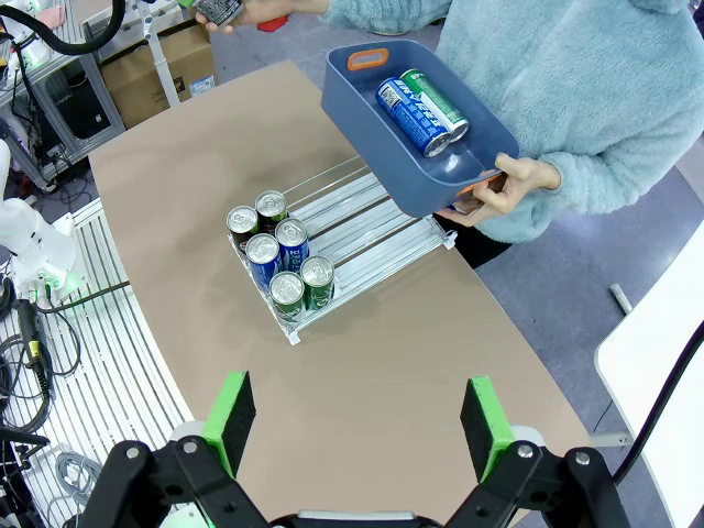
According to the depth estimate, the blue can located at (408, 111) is 54.7 cm from the camera.
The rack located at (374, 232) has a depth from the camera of 77.9 cm.
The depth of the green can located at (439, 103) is 56.2 cm.
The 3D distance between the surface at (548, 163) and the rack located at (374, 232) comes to 36.3 cm.
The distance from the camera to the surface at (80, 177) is 175.3 cm.
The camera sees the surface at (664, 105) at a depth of 39.6 cm.
